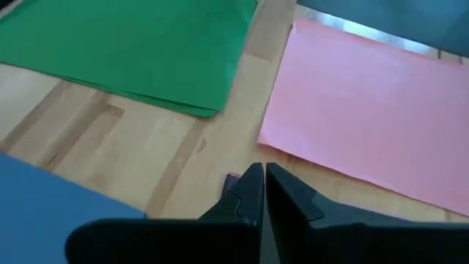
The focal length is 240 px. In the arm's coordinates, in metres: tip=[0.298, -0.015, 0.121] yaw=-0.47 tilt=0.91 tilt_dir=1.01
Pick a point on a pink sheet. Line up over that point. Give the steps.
Pink sheet: at (367, 114)
Spot straight below the gripper: (234, 227)
Offset right in the image ≈ 0.161 m
Offset up in the image ≈ 0.130 m
Image right, in the arm's axes = (cos(yaw), sin(yaw)) = (cos(-0.47), sin(-0.47)) = (0.892, -0.453)
Image up, in the arm's axes = (-sin(yaw), cos(yaw)) = (0.453, 0.892)
Move = offset right * image right + offset up * image up = 0.161 * (0.892, -0.453) + 0.130 * (0.453, 0.892) = (0.203, 0.043) m
New position = tip + move = (0.298, -0.015) + (0.203, 0.043) = (0.501, 0.028) m
Distance to move = sqrt(0.203^2 + 0.043^2) = 0.208 m
Lined up to begin with (within 0.02 m)? 0.208 >= 0.02, so no
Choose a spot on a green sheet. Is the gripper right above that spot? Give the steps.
Green sheet: at (152, 50)
Spot straight below the gripper: (234, 227)
Offset right in the image ≈ -0.106 m
Offset up in the image ≈ 0.206 m
Image right, in the arm's axes = (cos(yaw), sin(yaw)) = (cos(-0.47), sin(-0.47)) = (0.892, -0.453)
Image up, in the arm's axes = (-sin(yaw), cos(yaw)) = (0.453, 0.892)
Move = offset right * image right + offset up * image up = -0.106 * (0.892, -0.453) + 0.206 * (0.453, 0.892) = (-0.001, 0.232) m
New position = tip + move = (0.298, -0.015) + (-0.001, 0.232) = (0.297, 0.217) m
Distance to move = sqrt((-0.001)^2 + 0.232^2) = 0.232 m
Lined up (within 0.02 m)? 0.232 >= 0.02, so no
